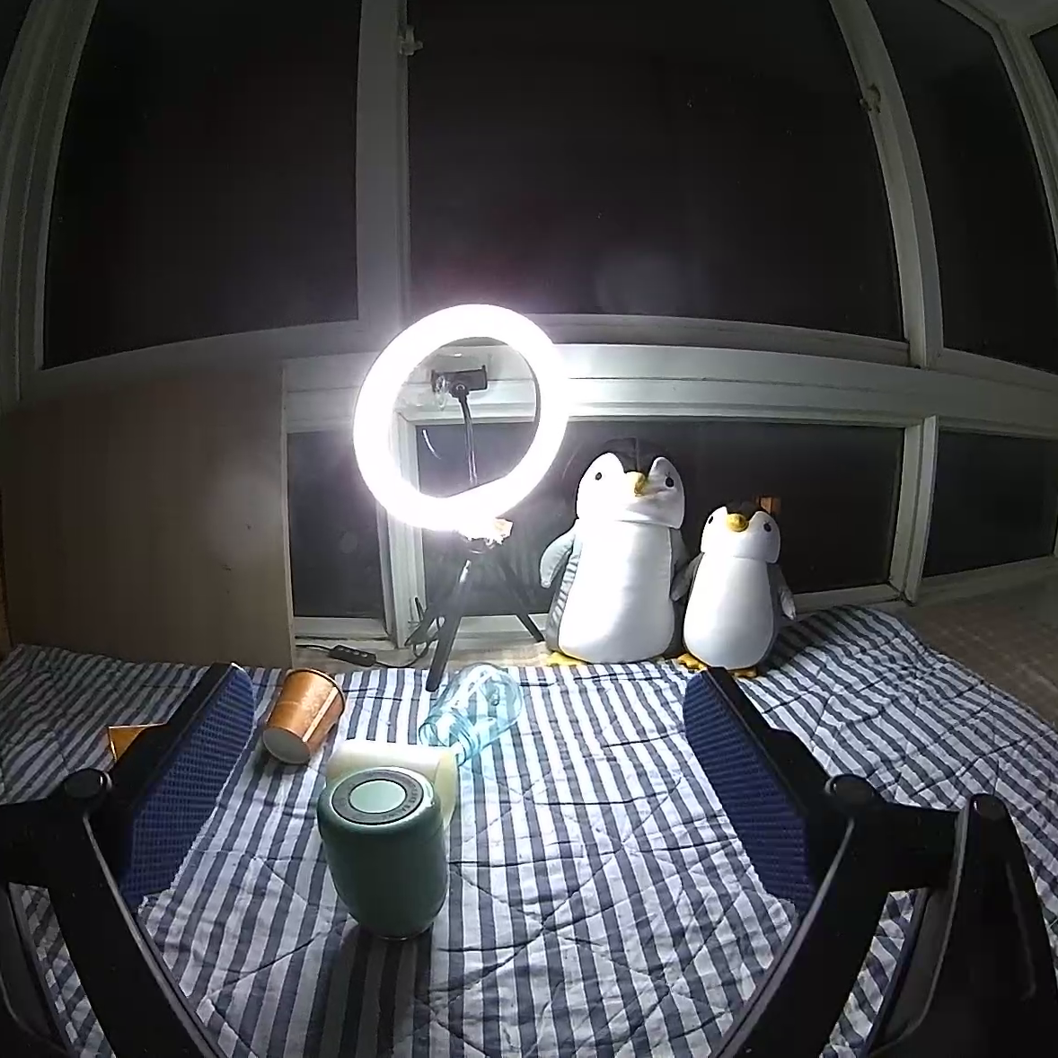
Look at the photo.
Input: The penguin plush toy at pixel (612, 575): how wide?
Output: 180 mm
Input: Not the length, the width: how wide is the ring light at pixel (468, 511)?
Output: 252 mm
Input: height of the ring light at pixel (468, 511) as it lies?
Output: 410 mm
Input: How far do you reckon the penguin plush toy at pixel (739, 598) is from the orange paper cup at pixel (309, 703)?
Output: 489 mm
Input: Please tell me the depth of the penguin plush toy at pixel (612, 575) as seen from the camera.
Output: 663 mm
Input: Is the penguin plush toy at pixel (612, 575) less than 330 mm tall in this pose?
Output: yes
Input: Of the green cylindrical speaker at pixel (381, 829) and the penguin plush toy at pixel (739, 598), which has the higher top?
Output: the penguin plush toy
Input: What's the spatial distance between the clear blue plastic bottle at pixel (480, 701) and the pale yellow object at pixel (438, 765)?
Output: 110 mm
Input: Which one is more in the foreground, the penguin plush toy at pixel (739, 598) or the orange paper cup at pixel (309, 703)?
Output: the orange paper cup
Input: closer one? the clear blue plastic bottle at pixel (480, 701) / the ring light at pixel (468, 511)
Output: the clear blue plastic bottle
